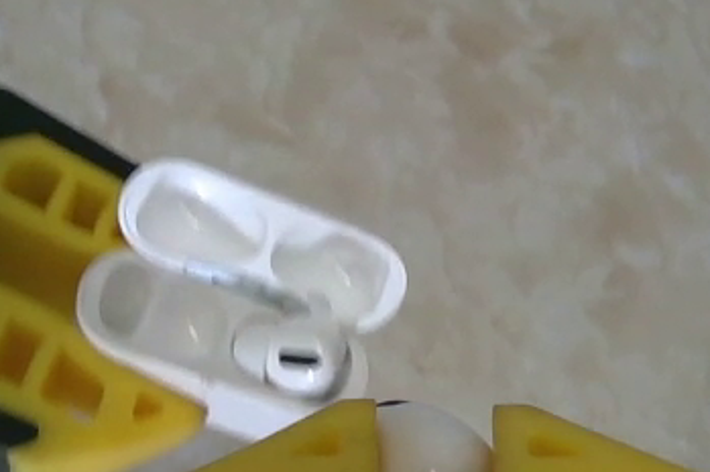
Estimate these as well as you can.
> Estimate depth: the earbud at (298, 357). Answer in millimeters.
153 mm
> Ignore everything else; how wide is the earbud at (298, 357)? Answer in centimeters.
1.4 cm
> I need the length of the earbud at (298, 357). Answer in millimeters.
22 mm
